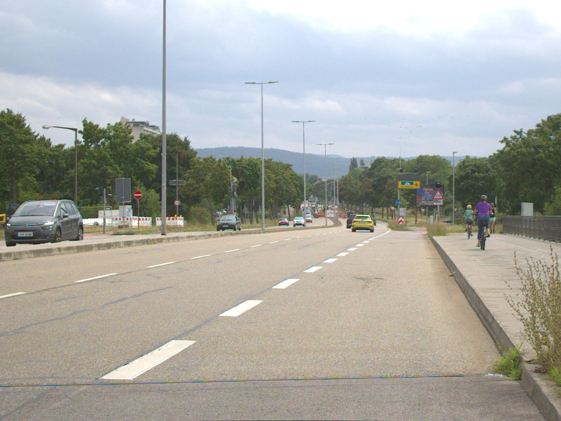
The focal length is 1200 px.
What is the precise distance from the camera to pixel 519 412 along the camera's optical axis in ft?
29.1

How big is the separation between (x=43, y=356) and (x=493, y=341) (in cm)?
526

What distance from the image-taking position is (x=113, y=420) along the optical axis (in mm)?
8358

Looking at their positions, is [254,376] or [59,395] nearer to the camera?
[59,395]

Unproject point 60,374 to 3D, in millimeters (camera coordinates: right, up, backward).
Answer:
(-1874, -1387, -10242)

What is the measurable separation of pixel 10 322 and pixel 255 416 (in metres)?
6.73

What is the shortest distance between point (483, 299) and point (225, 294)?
4.25 metres

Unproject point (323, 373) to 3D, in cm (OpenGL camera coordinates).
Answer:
(39, -146, -1089)

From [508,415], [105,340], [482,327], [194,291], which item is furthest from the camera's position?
[194,291]

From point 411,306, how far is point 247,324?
4.21 meters

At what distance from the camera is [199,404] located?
900cm

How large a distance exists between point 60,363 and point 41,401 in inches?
85.1

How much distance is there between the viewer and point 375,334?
1413 cm

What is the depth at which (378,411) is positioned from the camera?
8803 millimetres

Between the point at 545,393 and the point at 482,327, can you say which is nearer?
the point at 545,393

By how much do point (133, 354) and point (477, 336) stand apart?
448 centimetres

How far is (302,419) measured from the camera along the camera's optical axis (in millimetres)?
8409

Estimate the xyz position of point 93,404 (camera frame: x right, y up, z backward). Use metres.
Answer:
(-1.39, -1.44, -8.97)

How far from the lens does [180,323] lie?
48.7ft

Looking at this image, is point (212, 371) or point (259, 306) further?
point (259, 306)

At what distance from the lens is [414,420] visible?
27.9 ft

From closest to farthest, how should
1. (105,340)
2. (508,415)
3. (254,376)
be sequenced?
(508,415) → (254,376) → (105,340)

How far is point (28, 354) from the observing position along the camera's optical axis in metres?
11.5
